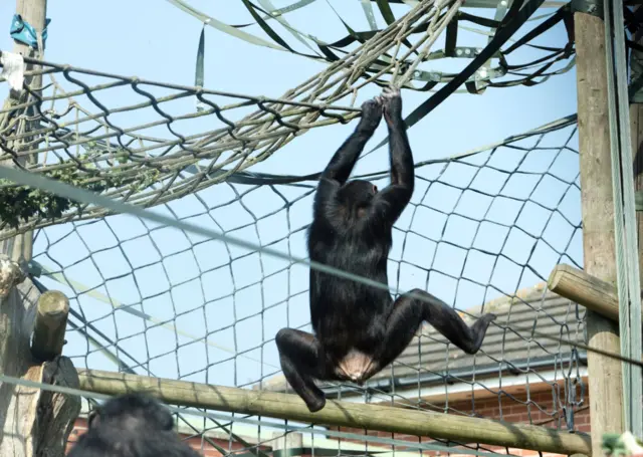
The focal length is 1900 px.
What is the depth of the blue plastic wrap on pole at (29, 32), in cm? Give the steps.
Edge pixels: (10, 27), (47, 35)
Real size ≈ 18.4 cm
Size in the image = √((47 − 10)² + (35 − 27)²) = 38 px
Distance = focal length × real size ÷ size in the image = 1900 × 18.4 ÷ 38 = 920.0 cm
